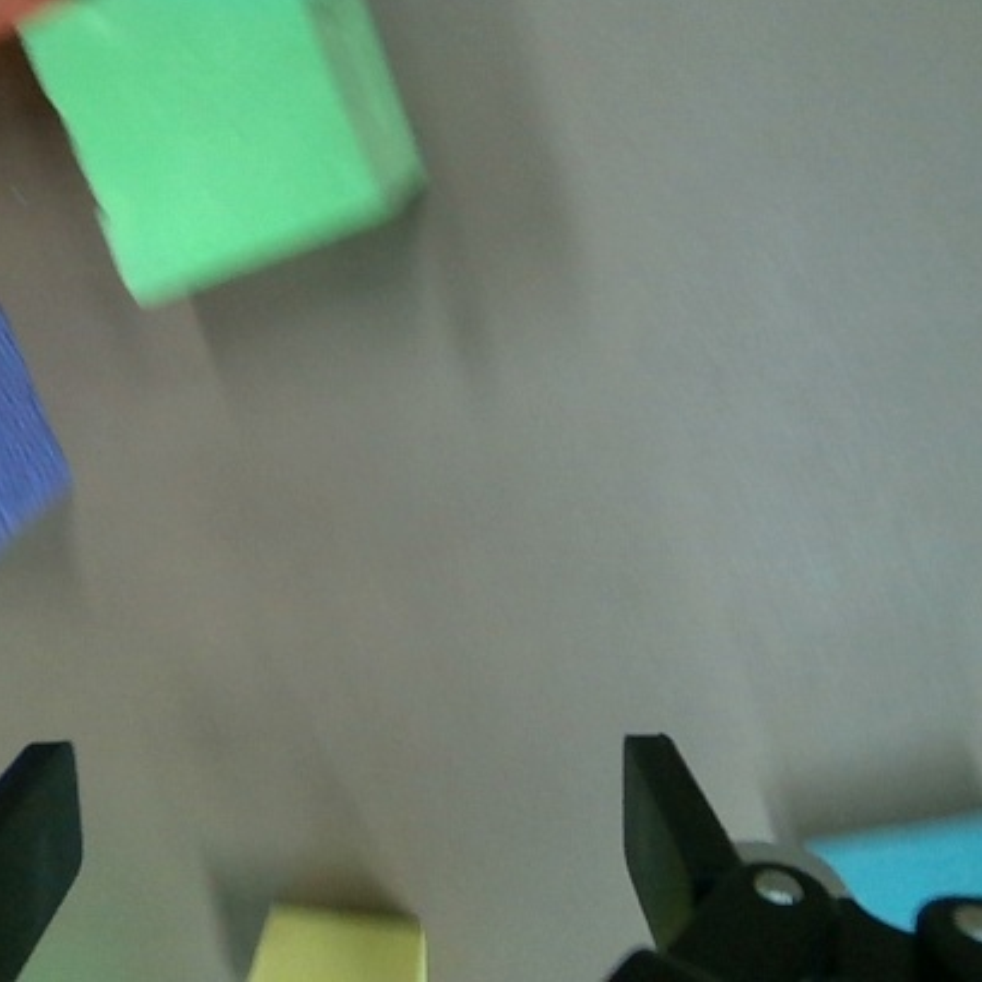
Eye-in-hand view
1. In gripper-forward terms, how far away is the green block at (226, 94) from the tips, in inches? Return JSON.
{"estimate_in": 1.2}
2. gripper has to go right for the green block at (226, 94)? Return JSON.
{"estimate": false}
